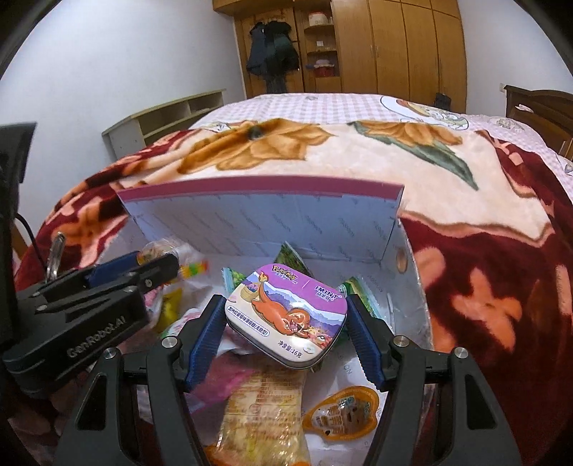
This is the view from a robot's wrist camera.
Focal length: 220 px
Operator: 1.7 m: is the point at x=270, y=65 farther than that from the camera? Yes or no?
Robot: yes
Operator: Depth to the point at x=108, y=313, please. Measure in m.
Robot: That's 0.065 m.
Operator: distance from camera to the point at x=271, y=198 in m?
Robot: Looks like 0.163 m.
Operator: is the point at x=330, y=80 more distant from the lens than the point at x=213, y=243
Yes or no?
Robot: yes
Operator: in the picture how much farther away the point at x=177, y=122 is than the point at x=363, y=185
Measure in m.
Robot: by 1.148 m
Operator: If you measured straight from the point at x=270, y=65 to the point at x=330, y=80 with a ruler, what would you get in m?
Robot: About 0.858 m apart.
